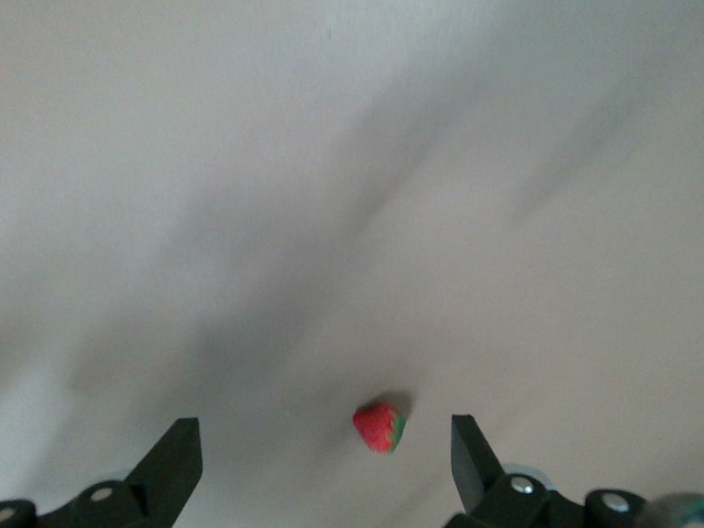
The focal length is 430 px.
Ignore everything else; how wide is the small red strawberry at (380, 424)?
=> 3.4cm
